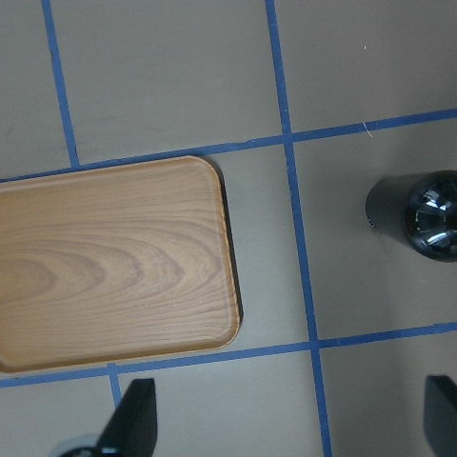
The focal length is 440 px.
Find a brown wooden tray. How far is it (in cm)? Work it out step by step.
Position in the image: (96, 266)
Opposite edges: (83, 171), (110, 359)
Apparent span = sqrt((110 - 83)^2 + (359 - 171)^2) = 190 px
True span ≈ 22.3 cm
Distance from the camera = focal length * true span / apparent span = 440 * 22.3 / 190 = 51.6 cm
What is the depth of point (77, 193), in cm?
50.6
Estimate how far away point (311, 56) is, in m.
0.48
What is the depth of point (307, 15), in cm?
47.8
